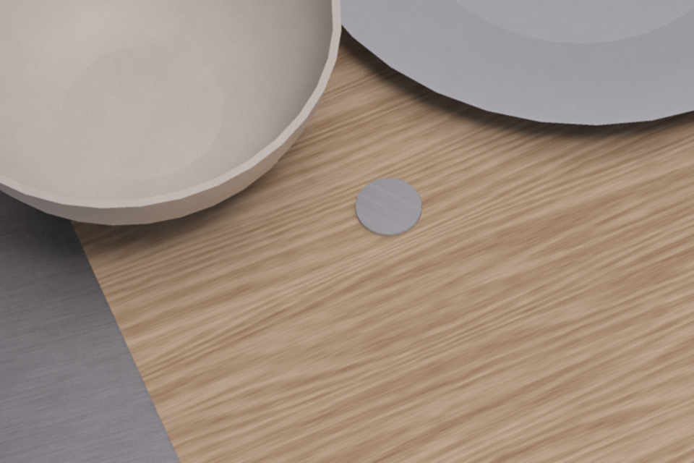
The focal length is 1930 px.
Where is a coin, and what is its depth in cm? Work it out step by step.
Pixel: (388, 207)
Endpoints: (355, 207), (421, 207)
Size in pixels = 421 - 355 = 66 px
True size ≈ 2.5 cm
Distance = focal length * true size / size in pixels = 1930 * 2.5 / 66 = 73.1 cm
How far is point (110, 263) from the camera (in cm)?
71.6
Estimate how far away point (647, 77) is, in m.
0.738
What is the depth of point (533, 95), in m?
0.730
